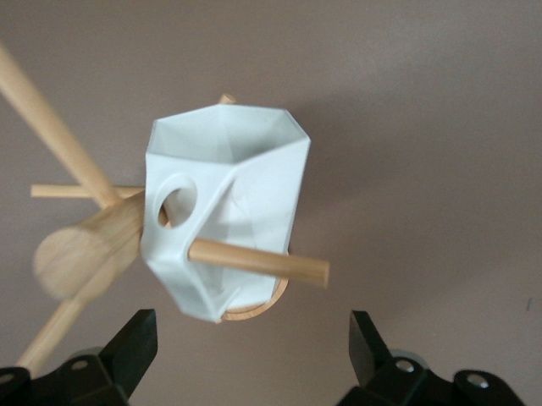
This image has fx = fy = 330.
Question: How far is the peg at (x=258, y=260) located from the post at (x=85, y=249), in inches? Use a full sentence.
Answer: The real-world distance between the peg at (x=258, y=260) and the post at (x=85, y=249) is approximately 2.3 in.

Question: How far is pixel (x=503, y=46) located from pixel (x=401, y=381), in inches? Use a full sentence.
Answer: The real-world distance between pixel (x=503, y=46) and pixel (x=401, y=381) is approximately 17.9 in.

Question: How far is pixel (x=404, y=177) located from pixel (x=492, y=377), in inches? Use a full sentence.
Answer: The real-world distance between pixel (x=404, y=177) and pixel (x=492, y=377) is approximately 13.4 in.

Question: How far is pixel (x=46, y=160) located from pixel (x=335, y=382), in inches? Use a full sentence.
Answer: The real-world distance between pixel (x=46, y=160) and pixel (x=335, y=382) is approximately 18.2 in.

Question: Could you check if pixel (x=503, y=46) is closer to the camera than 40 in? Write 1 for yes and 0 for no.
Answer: 1

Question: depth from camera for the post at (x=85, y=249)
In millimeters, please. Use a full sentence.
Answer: The post at (x=85, y=249) has a depth from the camera of 102 mm.

